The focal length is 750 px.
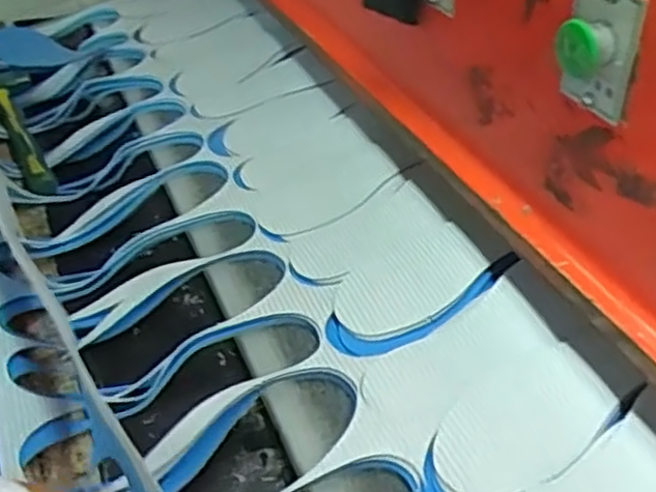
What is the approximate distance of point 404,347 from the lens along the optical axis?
0.63 metres

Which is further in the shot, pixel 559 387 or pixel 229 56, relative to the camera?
pixel 229 56

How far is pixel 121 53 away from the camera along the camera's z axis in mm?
1012

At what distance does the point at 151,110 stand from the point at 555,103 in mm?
531

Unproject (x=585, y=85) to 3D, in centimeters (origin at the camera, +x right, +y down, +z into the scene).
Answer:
(17.9, -11.2, 52.6)

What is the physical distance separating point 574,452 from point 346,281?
0.830 feet

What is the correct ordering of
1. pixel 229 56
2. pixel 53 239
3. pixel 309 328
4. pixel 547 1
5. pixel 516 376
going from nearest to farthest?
pixel 547 1
pixel 516 376
pixel 309 328
pixel 53 239
pixel 229 56

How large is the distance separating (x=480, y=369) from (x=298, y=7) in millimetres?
552

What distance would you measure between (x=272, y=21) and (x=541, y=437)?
69.3 cm

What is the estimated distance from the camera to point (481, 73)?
0.64 meters

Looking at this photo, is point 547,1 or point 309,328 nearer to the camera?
point 547,1

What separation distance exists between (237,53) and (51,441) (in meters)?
0.61

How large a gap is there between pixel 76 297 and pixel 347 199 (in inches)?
11.54

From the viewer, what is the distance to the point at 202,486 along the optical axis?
599 millimetres

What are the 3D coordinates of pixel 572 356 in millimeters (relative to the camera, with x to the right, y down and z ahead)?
(198, 90, 612)

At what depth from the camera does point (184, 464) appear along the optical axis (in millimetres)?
576

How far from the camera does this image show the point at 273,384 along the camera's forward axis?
0.62 meters

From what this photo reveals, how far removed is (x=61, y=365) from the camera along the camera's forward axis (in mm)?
667

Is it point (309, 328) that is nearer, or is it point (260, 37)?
point (309, 328)

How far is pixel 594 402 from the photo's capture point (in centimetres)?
58.2

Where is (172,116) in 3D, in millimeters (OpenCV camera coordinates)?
(-190, -158, 910)

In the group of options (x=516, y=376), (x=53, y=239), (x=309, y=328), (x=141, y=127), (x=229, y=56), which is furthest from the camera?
(x=229, y=56)

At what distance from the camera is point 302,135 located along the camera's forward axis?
0.90m
